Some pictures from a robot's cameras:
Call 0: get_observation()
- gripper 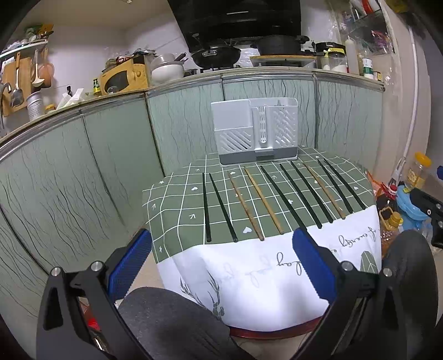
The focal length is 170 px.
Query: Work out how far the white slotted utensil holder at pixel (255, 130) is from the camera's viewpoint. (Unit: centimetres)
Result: 44.5 centimetres.
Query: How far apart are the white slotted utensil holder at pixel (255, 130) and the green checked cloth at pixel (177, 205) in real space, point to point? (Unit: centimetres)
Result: 28.3 centimetres.
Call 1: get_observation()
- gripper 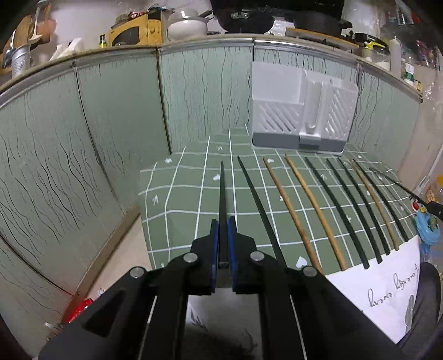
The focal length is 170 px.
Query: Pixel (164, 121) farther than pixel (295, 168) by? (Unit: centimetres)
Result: 55.3 centimetres.
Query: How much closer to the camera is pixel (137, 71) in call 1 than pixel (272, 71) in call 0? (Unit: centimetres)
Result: 9.5 centimetres.
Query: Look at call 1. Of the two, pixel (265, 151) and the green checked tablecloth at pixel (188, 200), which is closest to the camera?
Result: The green checked tablecloth at pixel (188, 200).
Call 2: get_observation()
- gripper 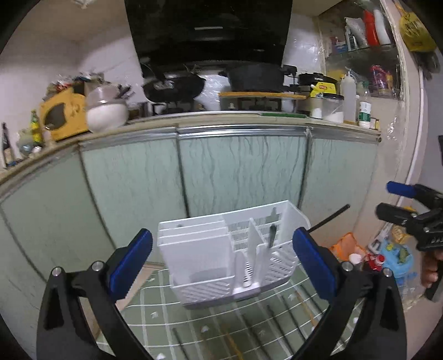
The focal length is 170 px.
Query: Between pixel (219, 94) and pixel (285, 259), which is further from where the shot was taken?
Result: Pixel (219, 94).
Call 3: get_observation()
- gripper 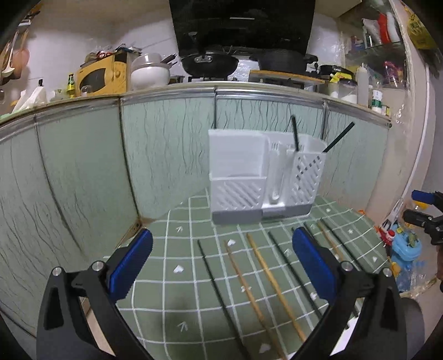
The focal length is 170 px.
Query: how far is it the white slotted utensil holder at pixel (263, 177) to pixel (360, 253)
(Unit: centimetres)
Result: 27.6 centimetres.
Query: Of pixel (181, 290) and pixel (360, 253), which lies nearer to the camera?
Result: Pixel (181, 290).
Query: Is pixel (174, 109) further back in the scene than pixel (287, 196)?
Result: Yes.
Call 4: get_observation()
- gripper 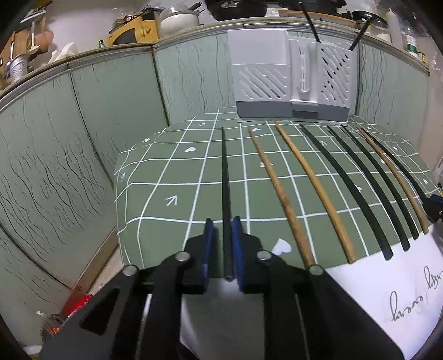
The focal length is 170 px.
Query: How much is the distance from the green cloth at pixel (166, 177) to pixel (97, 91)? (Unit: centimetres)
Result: 55.3 centimetres.
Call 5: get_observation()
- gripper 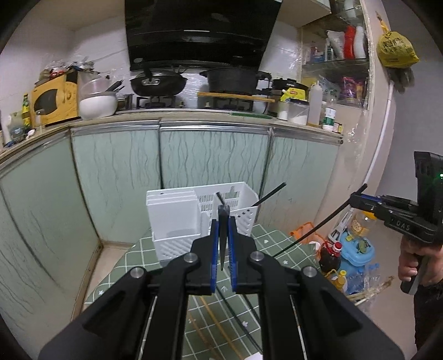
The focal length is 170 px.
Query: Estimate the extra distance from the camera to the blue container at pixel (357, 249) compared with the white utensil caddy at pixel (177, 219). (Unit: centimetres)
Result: 32.6 centimetres.
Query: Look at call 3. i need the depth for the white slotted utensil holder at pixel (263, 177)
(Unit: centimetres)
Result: 30.8 centimetres.
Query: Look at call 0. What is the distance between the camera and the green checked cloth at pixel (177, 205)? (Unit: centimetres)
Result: 35.3 centimetres.
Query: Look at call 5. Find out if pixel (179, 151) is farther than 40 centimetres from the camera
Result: Yes.
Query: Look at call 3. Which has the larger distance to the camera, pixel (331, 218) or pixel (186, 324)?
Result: Pixel (331, 218).
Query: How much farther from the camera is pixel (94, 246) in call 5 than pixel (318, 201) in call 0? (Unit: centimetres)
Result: 43.5 centimetres.
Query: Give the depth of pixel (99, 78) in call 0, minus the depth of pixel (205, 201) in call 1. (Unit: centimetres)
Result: 68.0 centimetres.
